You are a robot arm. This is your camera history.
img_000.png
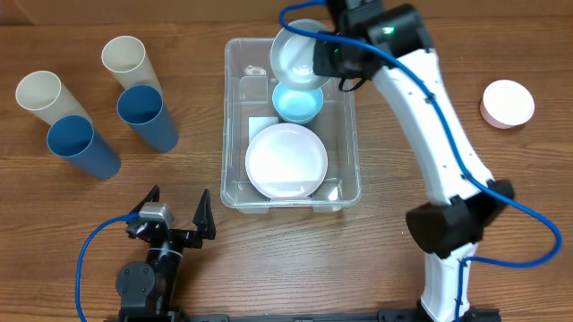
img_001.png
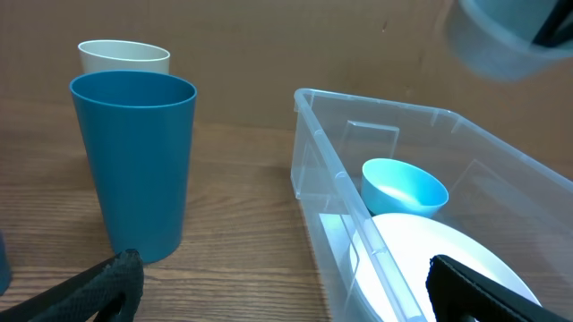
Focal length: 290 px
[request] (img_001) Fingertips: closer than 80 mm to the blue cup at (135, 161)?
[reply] no
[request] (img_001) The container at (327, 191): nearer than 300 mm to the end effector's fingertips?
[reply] yes
